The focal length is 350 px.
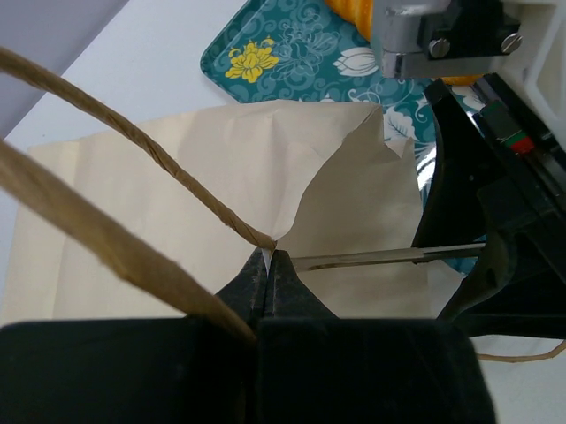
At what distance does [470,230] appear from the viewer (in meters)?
0.214

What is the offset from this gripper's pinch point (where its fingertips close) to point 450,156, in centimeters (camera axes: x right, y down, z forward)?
(9.3, -4.8, 3.1)

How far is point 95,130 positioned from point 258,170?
0.258 m

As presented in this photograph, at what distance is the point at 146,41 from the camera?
17.55 inches

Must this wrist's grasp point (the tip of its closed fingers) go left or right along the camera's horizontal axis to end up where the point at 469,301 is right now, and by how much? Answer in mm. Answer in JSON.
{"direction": "right", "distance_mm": 92}

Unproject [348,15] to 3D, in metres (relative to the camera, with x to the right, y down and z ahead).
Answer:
(0.065, -0.208, 0.354)

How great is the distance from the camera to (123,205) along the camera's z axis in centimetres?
39.1

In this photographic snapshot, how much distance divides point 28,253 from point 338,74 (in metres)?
0.428

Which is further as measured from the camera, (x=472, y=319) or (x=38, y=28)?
(x=38, y=28)

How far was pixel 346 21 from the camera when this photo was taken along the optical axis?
0.375 metres

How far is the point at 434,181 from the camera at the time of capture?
199mm

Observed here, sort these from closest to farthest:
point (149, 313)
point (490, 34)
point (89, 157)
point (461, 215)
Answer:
point (490, 34) → point (461, 215) → point (149, 313) → point (89, 157)

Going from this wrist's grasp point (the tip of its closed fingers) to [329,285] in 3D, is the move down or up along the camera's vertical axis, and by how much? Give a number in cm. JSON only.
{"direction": "down", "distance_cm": 4.4}

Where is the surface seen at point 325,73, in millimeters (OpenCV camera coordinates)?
(42, -154, 370)

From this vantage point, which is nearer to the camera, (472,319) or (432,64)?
(432,64)

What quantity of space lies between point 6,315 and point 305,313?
0.489m

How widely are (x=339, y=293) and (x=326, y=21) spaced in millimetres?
295

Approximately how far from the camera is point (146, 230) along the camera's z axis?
1.233 ft

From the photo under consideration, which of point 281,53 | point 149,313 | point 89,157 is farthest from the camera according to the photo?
point 89,157

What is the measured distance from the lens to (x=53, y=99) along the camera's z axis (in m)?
0.466

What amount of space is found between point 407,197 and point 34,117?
19.56 inches

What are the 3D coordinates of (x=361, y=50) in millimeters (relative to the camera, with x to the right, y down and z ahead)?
(80, -176, 364)

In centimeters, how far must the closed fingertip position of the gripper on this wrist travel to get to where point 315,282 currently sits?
16.2

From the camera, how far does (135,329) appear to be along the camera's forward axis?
0.034 m

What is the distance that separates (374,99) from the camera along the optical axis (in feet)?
1.152

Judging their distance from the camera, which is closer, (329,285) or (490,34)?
(490,34)

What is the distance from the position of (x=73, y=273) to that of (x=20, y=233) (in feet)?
0.344
